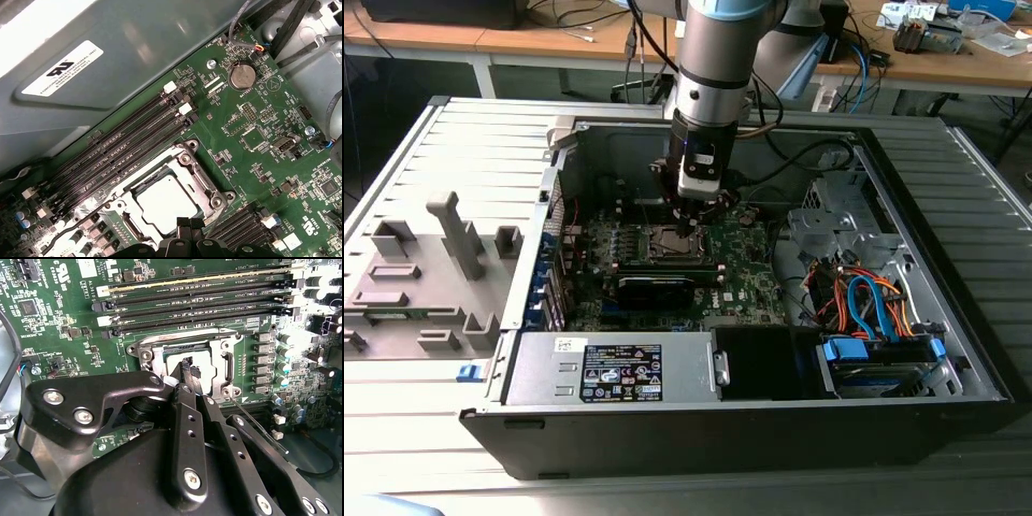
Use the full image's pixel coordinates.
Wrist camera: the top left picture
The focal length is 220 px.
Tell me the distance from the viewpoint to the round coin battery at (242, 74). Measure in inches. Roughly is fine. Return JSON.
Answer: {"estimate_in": 7}
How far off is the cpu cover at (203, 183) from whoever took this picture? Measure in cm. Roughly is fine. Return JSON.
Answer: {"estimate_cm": 19}
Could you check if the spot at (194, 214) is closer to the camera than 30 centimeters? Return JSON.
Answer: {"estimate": true}
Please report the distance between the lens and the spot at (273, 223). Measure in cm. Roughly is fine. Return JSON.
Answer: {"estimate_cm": 17}
